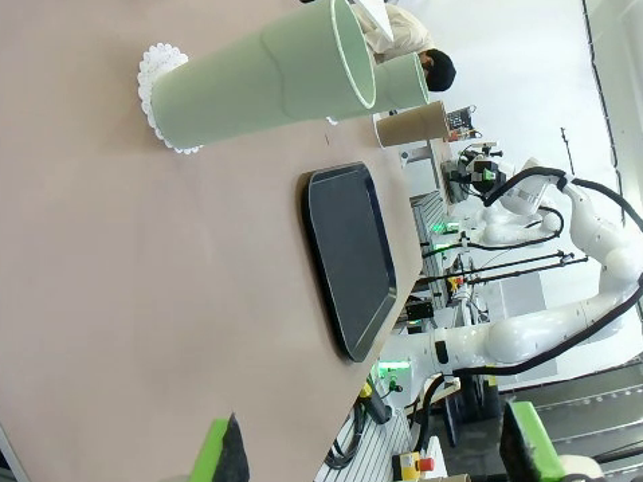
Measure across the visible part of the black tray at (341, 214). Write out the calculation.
Real span ≈ 27.4 cm
Edges: (330, 169), (373, 340)
Span in the image = sqrt((373 - 330)^2 + (340 - 169)^2) = 176 px
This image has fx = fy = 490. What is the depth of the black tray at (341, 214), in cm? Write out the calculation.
Depth = focal length * real span / span in the image = 490 * 27.4 / 176 = 76.3 cm
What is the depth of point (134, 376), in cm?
27.0
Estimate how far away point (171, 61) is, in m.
0.364
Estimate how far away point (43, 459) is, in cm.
18.6
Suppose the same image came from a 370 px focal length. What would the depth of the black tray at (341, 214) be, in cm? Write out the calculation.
Depth = focal length * real span / span in the image = 370 * 27.4 / 176 = 57.6 cm
